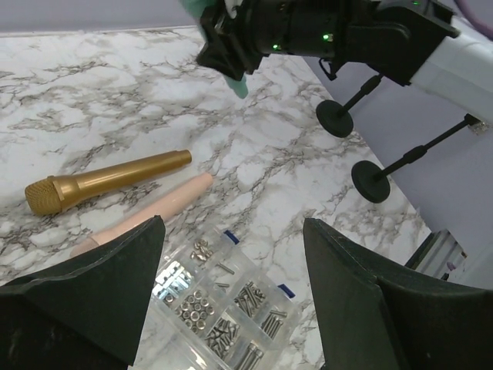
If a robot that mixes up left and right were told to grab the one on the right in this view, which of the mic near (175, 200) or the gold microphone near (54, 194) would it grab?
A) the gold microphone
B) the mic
A
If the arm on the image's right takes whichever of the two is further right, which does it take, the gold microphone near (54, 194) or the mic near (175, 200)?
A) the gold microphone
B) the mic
B
